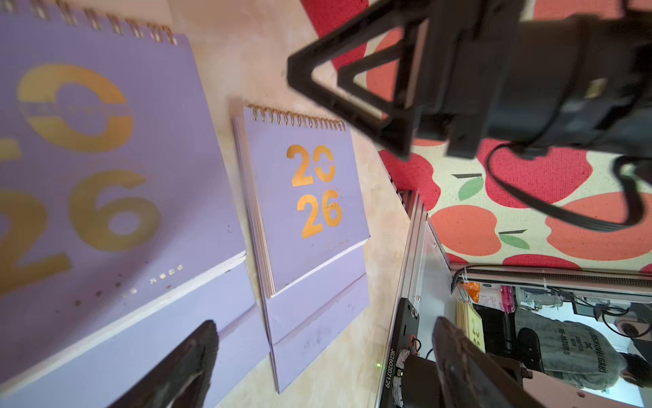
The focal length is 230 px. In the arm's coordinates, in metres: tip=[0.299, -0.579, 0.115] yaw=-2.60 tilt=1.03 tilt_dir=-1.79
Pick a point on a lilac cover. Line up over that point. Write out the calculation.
Lilac cover: at (195, 235)
Going straight down, the gripper lands at: (217, 298)
Offset right in the image ≈ -0.022 m
Offset up in the image ≈ 0.039 m
Image right, in the arm's axes = (cos(yaw), sin(yaw)) = (cos(-2.60), sin(-2.60)) = (-0.857, -0.516)
Image up, in the arm's axes = (-sin(yaw), cos(yaw)) = (0.516, -0.857)
Move = offset right × image right + offset up × image up = -0.022 × (-0.857, -0.516) + 0.039 × (0.516, -0.857) = (0.039, -0.022) m
Goal = tip + move = (0.299, -0.579) + (0.039, -0.022) = (0.338, -0.601) m
Length of the move = √(0.039² + (-0.022)²) = 0.045 m
Lined up before moving (within 0.02 m)? 0.045 ≥ 0.02, so no
